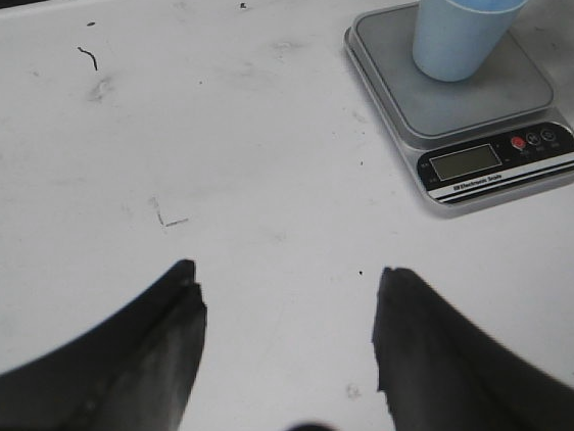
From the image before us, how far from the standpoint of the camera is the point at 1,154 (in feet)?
1.336

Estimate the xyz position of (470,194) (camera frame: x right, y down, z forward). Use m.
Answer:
(0.140, -0.016, 0.380)

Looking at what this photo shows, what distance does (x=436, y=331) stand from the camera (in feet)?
0.302

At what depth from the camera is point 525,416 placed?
67 mm

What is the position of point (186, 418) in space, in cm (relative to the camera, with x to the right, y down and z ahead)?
(-6.2, 12.4, 32.1)

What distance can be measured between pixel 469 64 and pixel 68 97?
337 mm

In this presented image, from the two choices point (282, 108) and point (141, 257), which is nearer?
point (141, 257)

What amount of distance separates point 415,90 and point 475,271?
0.151 meters

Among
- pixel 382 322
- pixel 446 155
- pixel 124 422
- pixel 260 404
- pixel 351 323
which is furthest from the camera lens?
pixel 446 155

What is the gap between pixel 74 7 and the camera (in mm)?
489

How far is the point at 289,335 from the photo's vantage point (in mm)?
347

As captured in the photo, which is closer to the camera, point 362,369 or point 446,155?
point 362,369

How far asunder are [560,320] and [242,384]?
22.5 cm

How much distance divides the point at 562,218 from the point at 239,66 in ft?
0.998

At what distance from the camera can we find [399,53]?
421 mm

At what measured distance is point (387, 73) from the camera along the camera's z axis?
16.19 inches

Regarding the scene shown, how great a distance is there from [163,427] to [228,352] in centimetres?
25.3

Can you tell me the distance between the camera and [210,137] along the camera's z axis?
16.59 inches

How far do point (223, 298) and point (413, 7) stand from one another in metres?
0.309

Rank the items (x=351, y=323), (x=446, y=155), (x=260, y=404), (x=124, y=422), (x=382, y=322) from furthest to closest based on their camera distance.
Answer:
(x=446, y=155)
(x=351, y=323)
(x=260, y=404)
(x=382, y=322)
(x=124, y=422)

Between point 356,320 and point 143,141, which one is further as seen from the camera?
point 143,141

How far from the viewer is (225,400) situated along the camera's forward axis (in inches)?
12.88

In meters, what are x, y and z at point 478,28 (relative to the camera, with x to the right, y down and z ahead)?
(0.135, -0.132, 0.343)
